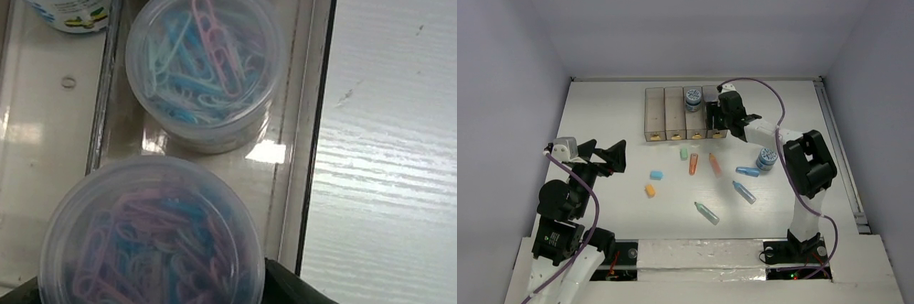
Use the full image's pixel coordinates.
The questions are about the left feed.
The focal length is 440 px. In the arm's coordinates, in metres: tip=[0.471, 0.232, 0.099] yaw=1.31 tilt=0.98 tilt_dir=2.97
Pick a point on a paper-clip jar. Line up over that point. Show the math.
Paper-clip jar: at (151, 271)
Going straight down, the gripper lands at: (165, 270)
Gap right in the picture ≈ 0.003 m
Gap up in the picture ≈ 0.002 m
Picture right, in the arm's axes = (cos(yaw), sin(yaw)) = (cos(1.31), sin(1.31)) = (0.258, 0.966)
Picture up, in the arm's axes = (-sin(yaw), cos(yaw)) = (-0.966, 0.258)
Move = gap right * picture right + gap up * picture up = 0.003 * (0.258, 0.966) + 0.002 * (-0.966, 0.258) = (-0.001, 0.003) m
Target = tip + move = (0.471, 0.232) + (-0.001, 0.003) = (0.470, 0.235) m
Length of the move = sqrt((-0.001)^2 + 0.003^2) = 0.003 m
Lined up before moving (within 0.02 m)? 0.003 < 0.02, so yes
